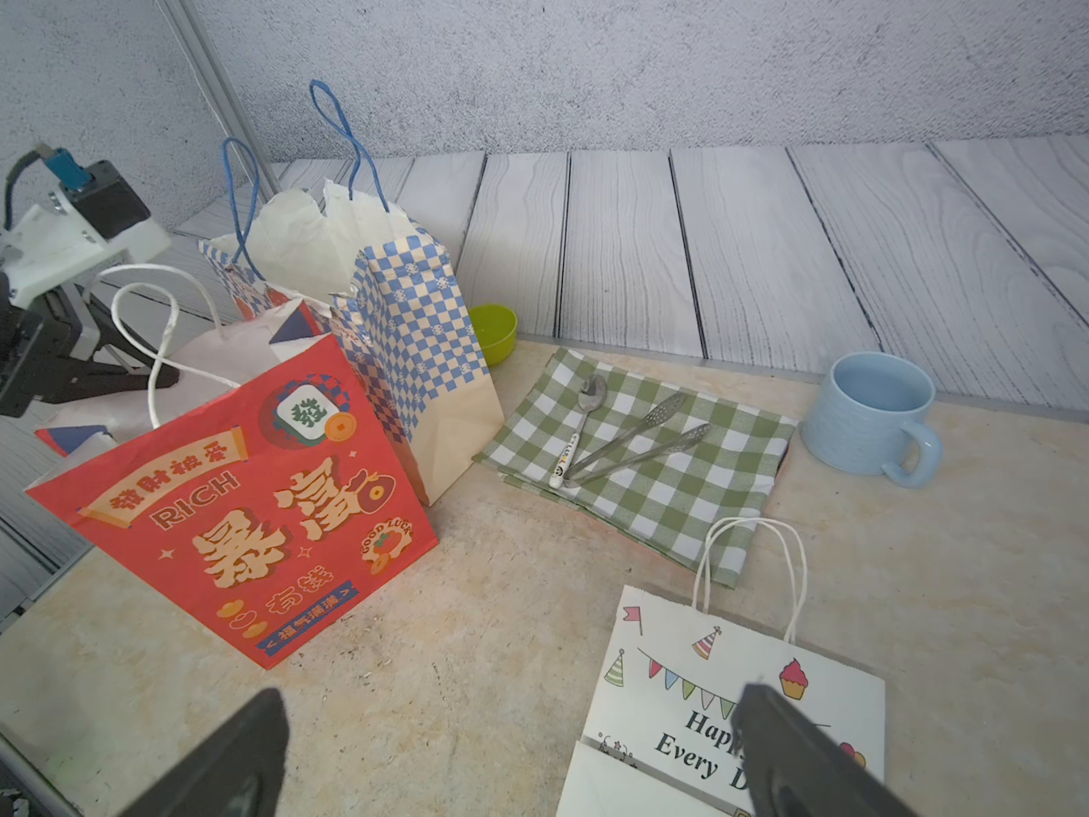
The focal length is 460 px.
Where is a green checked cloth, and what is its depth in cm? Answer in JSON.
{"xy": [659, 500], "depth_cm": 48.7}
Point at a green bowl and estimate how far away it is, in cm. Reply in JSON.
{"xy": [500, 327], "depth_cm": 69.7}
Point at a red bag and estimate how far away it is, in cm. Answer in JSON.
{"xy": [260, 508], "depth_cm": 35.7}
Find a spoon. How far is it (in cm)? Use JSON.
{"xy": [595, 387], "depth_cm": 59.4}
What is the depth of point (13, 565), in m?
0.56
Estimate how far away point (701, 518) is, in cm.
46.4
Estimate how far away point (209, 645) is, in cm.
46.9
